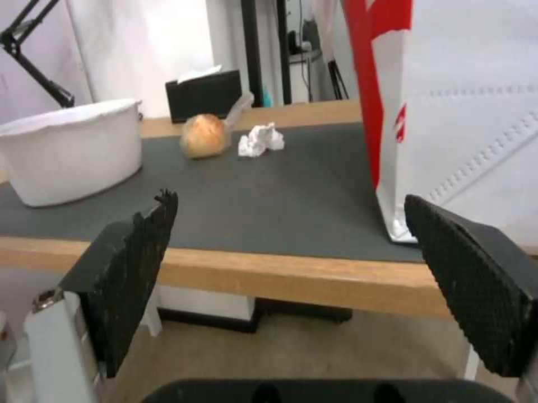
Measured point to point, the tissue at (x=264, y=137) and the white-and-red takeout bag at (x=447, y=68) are 0.325m apart.
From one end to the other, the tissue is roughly 0.082m.
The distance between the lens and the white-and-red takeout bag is 0.196m.
